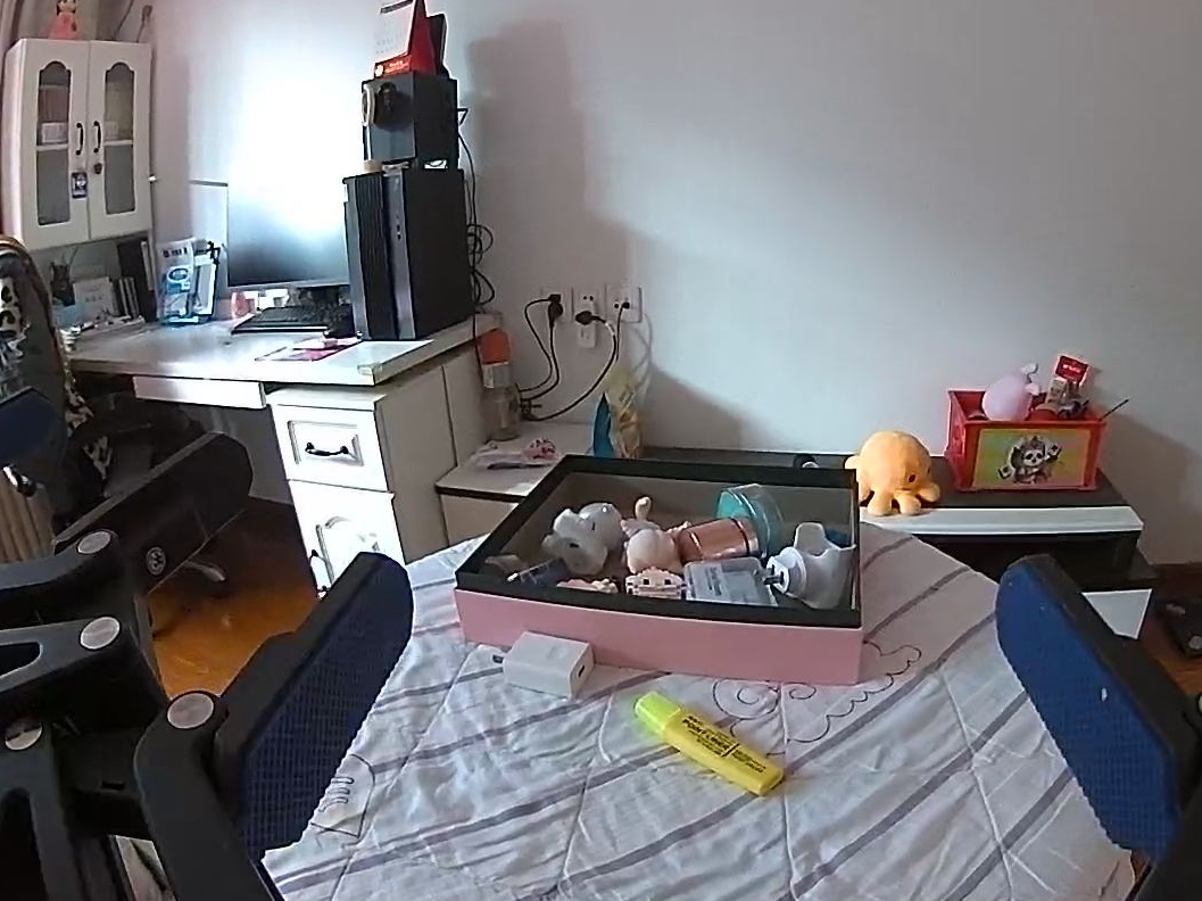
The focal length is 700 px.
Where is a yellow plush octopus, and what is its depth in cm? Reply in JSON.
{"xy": [892, 464], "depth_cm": 134.3}
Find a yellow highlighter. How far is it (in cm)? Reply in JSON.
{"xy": [702, 741], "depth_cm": 36.1}
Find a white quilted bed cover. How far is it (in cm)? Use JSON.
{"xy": [513, 875], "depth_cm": 26.7}
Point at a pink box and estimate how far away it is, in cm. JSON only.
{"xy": [759, 644], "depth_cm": 42.3}
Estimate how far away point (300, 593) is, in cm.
167.8
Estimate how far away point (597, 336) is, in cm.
168.4
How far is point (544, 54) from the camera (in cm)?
157.8
